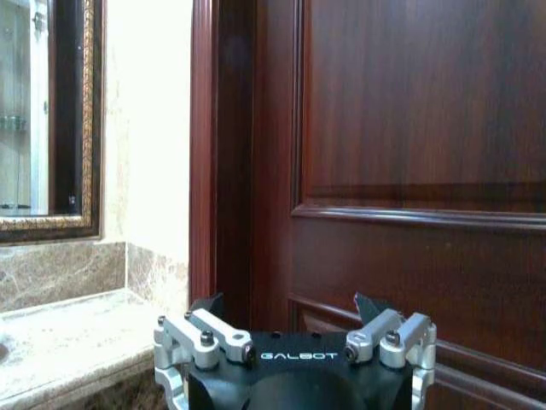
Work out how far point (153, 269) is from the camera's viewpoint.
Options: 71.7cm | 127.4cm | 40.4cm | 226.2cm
71.7cm

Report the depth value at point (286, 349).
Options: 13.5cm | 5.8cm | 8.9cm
13.5cm

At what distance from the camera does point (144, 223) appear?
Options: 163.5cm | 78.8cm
78.8cm

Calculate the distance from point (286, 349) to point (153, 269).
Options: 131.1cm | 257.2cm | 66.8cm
66.8cm

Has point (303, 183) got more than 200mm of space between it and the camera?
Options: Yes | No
Yes

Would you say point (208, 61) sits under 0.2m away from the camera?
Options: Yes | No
No

